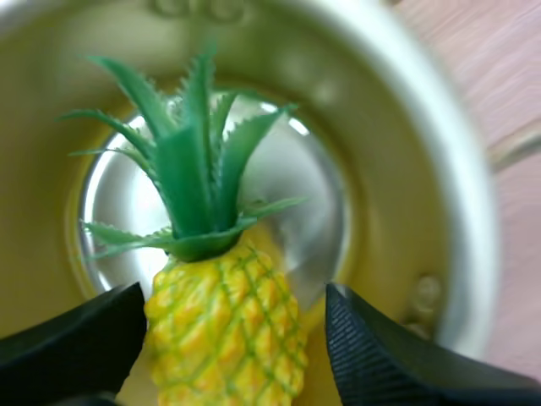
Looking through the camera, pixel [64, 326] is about 7.7 cm away.
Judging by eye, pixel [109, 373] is 9.2 cm from the camera.
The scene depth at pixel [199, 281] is 9.7 cm.
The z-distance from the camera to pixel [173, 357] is 9.5 cm.
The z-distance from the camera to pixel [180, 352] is 9.4 cm.
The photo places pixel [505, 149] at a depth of 15.1 cm.
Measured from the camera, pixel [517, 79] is 14.8 cm away.
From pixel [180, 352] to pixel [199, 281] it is 2.1 cm.
